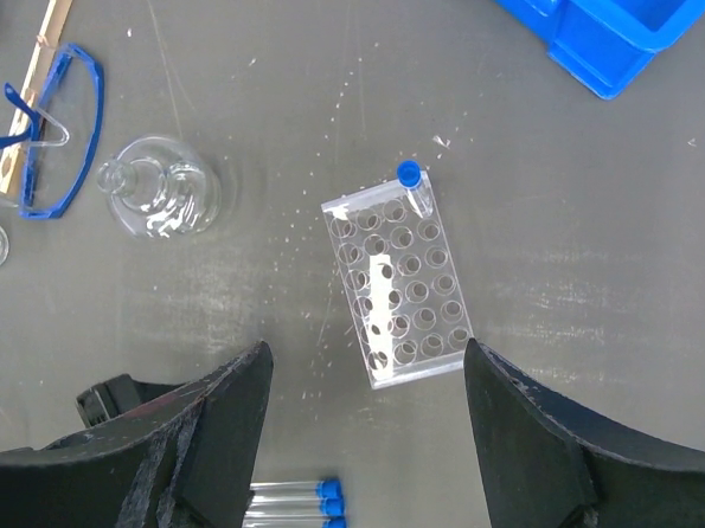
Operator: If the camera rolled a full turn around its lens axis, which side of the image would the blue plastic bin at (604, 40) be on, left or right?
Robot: Right
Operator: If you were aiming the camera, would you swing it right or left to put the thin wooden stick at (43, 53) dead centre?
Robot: Left
